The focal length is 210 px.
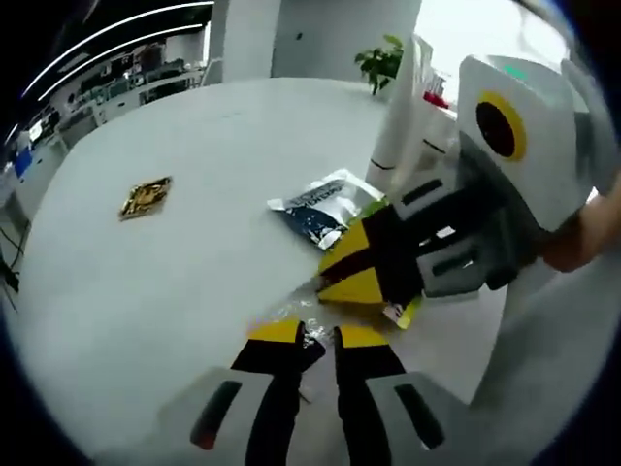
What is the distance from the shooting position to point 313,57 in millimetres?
2156

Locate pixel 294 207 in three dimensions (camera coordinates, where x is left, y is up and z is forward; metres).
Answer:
(0.019, 0.024, 0.193)

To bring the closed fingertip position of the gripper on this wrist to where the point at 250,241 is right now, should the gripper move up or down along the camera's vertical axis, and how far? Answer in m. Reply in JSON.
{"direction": "up", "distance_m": 0.043}

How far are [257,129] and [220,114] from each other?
150mm

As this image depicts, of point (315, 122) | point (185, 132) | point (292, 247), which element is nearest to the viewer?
point (292, 247)

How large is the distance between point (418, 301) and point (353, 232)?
83mm

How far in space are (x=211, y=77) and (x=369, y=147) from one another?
1.799m

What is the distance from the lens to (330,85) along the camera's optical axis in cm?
82.8

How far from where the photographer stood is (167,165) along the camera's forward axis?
222 mm

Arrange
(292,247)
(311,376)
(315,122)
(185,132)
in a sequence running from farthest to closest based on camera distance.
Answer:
(315,122) > (185,132) > (292,247) > (311,376)

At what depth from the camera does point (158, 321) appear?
4.07 inches

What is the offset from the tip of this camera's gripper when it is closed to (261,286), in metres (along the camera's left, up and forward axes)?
(0.035, 0.012, 0.014)

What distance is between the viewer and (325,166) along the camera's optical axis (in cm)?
25.6

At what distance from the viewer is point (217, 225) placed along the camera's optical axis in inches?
6.61

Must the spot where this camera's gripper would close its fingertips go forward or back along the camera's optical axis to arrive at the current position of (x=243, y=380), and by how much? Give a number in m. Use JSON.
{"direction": "back", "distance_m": 0.074}

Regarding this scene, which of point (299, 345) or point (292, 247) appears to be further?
point (292, 247)

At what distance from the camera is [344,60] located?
77.31 inches

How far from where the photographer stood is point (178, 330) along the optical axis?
104 millimetres

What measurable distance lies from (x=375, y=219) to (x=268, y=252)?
0.086 metres

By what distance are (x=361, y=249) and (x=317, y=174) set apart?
0.149 meters

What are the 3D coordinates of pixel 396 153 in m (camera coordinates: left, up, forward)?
(-0.088, 0.085, 0.199)

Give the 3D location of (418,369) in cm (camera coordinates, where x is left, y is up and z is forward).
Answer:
(-7.4, -9.7, 10.8)

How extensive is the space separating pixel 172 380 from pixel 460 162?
0.724 ft

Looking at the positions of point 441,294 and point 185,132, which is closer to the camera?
point 441,294

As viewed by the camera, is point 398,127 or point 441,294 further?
point 398,127

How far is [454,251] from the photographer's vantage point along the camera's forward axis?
0.276 ft

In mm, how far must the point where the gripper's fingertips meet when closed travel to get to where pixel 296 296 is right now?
18
